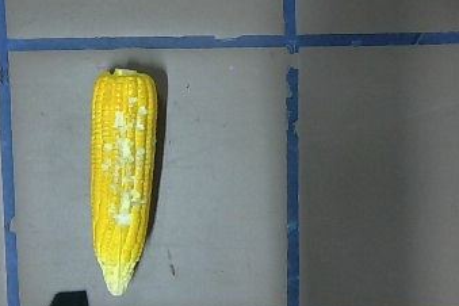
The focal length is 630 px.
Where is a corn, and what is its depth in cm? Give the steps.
Position in the image: (125, 95)
Endpoints: (117, 294), (126, 70)
Size in the image = sqrt((126 - 117)^2 + (294 - 70)^2) = 224 px
Physical size: about 18.5 cm
Depth = focal length * physical size / size in the image = 630 * 18.5 / 224 = 52.0 cm
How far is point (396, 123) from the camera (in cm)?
52.1
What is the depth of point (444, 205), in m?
0.53
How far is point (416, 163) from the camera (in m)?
0.52
